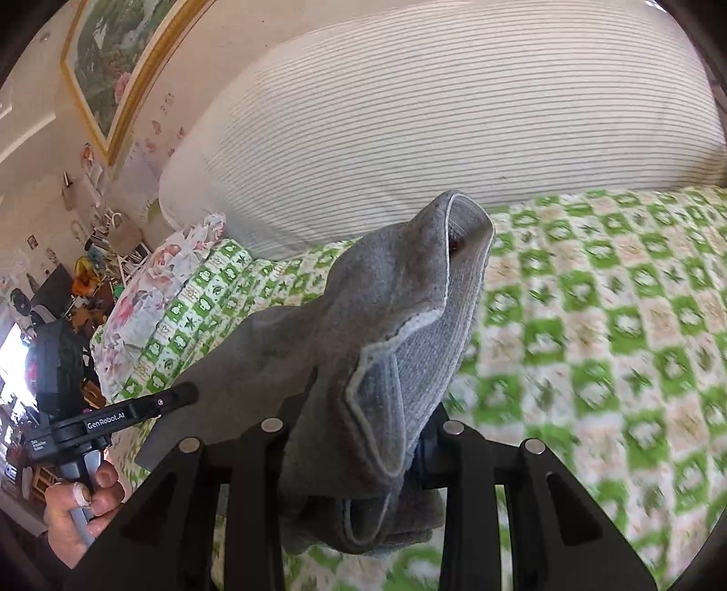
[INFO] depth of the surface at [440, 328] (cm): 10
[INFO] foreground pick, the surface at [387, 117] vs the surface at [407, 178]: surface at [387, 117]
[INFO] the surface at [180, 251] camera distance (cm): 48
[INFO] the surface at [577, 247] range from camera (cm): 23
